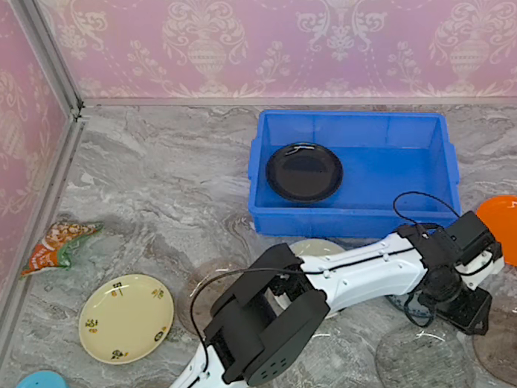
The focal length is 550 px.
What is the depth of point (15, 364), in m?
0.88
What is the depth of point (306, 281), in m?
0.58
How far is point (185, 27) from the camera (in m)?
1.13
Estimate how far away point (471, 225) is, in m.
0.76
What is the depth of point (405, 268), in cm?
66.4
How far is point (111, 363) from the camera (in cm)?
87.4
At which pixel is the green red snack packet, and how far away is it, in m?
(61, 243), 0.980 m
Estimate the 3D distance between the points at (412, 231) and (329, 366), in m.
0.30
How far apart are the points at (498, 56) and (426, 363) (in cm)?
65.7
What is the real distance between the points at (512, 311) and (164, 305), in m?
0.58
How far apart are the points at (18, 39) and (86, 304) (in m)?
0.53
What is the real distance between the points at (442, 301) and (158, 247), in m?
0.52
